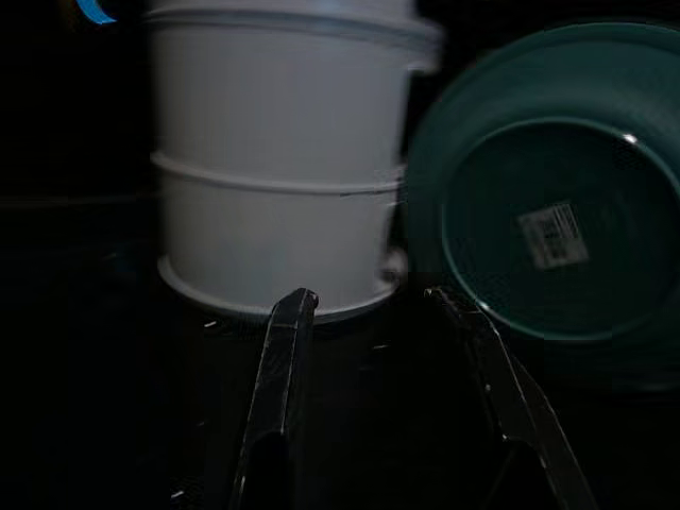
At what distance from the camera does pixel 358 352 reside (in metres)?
0.31

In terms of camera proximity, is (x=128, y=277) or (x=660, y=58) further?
(x=128, y=277)

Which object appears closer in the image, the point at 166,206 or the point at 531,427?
the point at 531,427

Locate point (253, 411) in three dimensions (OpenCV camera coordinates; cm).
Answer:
(-1.4, 2.5, 6.8)

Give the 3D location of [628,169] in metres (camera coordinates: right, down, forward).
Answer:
(0.150, -0.044, 0.228)

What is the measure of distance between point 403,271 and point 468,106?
6.26 inches

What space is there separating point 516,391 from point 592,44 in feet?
0.79

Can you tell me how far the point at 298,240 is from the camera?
11.95 inches

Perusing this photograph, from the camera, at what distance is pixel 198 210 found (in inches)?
12.21

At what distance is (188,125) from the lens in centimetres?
29.6

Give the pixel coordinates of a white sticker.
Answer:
(555, 235)

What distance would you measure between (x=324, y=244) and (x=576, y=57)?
190mm

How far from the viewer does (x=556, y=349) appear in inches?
10.55

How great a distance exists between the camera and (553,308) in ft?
0.87

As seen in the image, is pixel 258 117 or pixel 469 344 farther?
pixel 258 117

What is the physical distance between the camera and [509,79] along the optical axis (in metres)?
0.27

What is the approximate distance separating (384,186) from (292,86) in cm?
9.5

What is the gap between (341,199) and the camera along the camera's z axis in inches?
11.87
